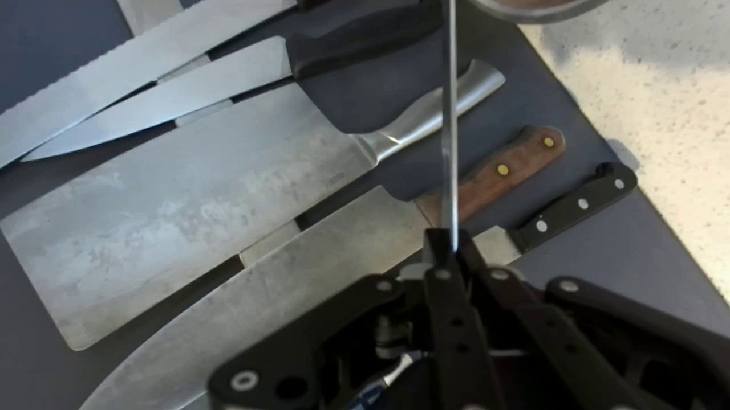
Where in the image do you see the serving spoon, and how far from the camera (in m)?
(450,122), 0.152 m

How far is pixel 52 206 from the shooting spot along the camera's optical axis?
0.202 meters

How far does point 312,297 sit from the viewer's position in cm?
21.5

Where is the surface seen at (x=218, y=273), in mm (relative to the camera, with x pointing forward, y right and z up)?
(211, -75, -34)

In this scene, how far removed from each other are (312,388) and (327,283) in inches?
5.25

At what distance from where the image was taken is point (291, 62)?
0.857ft

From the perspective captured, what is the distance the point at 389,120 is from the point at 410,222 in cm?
7.3

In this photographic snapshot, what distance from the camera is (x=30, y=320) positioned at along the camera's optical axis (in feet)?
0.612

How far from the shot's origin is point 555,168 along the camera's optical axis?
0.954ft

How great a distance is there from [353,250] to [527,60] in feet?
0.694

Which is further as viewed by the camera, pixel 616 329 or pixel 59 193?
pixel 59 193

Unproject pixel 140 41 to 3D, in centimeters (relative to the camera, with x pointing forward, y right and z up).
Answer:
(24.4, -13.3, 9.6)

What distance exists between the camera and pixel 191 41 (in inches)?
9.96

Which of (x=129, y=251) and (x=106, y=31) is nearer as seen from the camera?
(x=129, y=251)

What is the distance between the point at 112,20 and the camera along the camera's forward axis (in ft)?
0.814

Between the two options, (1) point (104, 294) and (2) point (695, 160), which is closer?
(1) point (104, 294)

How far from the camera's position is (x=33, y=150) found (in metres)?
0.208

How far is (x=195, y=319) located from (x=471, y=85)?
8.71 inches
